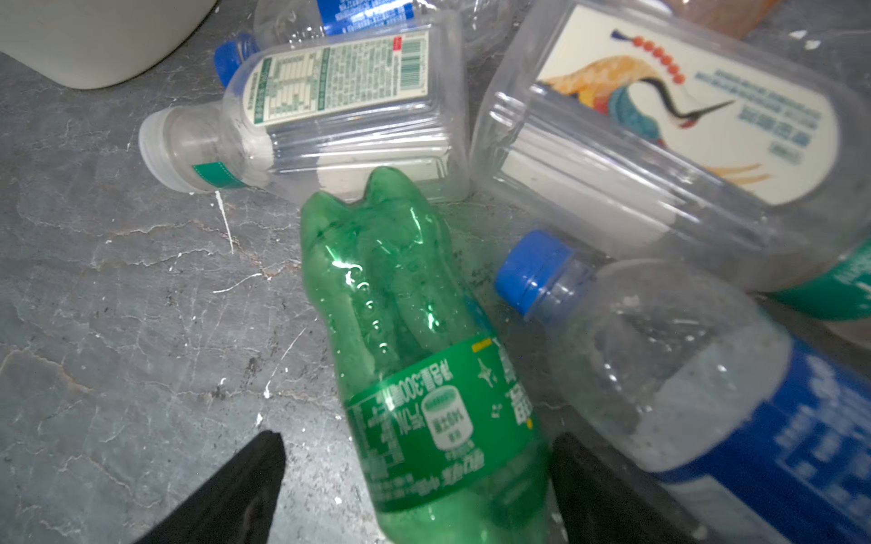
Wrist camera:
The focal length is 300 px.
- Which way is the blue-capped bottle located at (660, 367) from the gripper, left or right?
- Right
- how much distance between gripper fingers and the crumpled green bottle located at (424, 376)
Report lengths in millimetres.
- Approx. 26 millimetres
